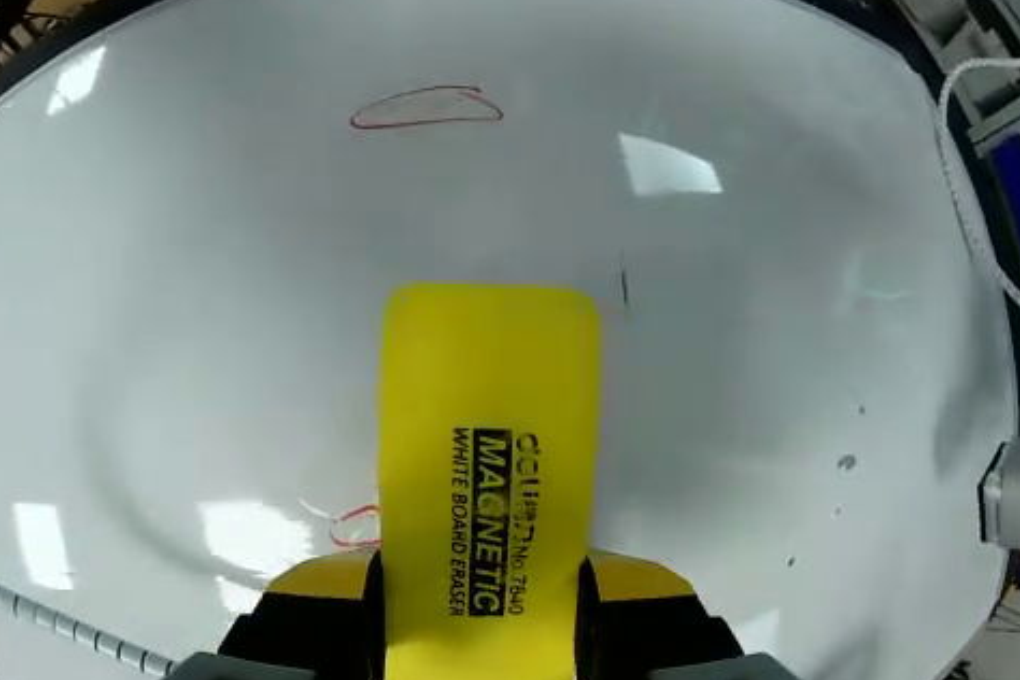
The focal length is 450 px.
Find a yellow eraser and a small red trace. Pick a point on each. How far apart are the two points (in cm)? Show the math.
Yellow eraser: at (489, 412), depth ~ 9.1 cm
Small red trace: at (347, 523), depth ~ 14.7 cm
Offset in the image plane ~ 6.8 cm
Depth offset = 14.7 - 9.1 = 5.6 cm
Total distance = sqrt(offset in the image plane**2 + depth offset**2) = sqrt(6.8**2 + 5.6**2) = 8.8 cm
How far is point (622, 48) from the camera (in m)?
0.182
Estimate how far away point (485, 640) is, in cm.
8.8
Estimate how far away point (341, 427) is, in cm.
15.1
